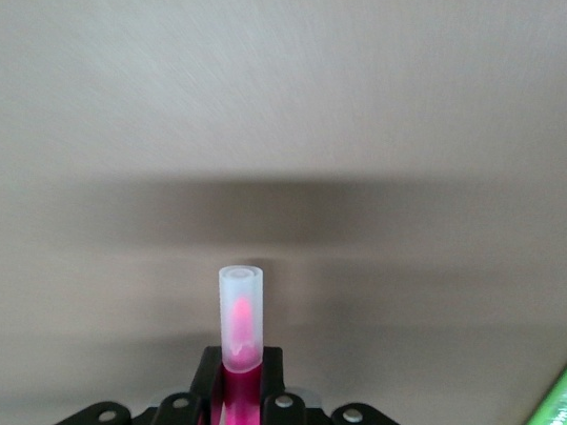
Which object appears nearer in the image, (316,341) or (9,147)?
(9,147)

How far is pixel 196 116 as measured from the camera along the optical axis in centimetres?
15.3

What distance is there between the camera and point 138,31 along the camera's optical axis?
5.63 inches

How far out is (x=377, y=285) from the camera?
0.584 feet

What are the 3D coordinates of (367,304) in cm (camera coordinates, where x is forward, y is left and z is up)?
(18.0, -3.7, -4.0)

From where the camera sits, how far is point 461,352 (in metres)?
0.191

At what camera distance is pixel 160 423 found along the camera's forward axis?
10.4cm

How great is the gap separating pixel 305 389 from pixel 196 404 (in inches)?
3.32

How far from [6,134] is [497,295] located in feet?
0.698

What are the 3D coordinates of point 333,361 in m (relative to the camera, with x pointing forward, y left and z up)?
(0.186, -0.023, -0.068)

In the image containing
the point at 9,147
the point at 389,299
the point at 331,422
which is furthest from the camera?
the point at 389,299

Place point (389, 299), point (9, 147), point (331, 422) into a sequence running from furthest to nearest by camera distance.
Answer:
point (389, 299) → point (9, 147) → point (331, 422)

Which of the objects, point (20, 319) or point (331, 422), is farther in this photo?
point (20, 319)

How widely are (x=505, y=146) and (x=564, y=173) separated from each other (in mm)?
29

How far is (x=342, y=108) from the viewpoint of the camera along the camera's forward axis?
0.157 meters

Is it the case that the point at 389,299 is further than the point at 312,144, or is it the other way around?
the point at 389,299

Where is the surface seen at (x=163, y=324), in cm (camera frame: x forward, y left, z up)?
(17.4, 5.2, -4.9)

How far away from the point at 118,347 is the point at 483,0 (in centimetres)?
20.1

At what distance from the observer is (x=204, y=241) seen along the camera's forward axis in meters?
0.166

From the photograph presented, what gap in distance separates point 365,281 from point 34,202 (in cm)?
13.9

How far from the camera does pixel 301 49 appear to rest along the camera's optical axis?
0.150 metres

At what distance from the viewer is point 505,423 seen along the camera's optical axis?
20.4cm

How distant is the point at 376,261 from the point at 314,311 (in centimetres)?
3.5
